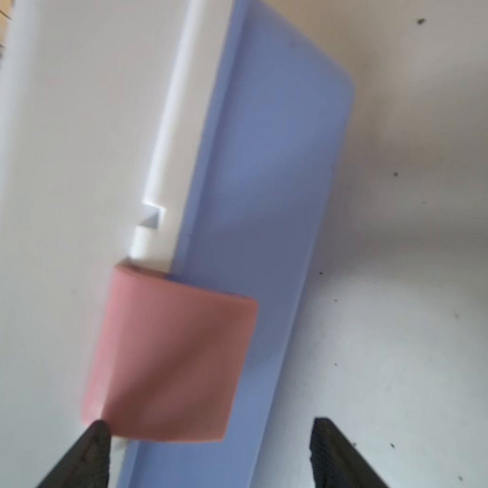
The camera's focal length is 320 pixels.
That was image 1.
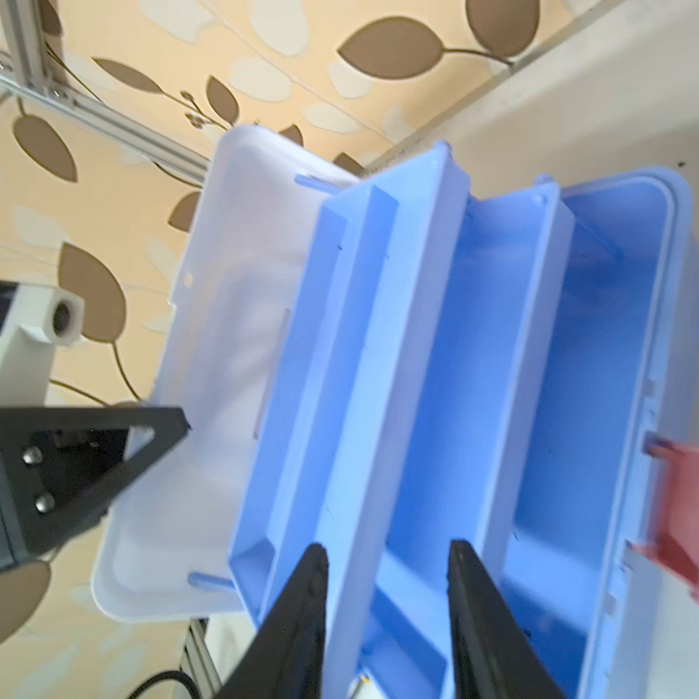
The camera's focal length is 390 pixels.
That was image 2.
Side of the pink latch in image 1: left.
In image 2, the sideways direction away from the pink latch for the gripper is left.
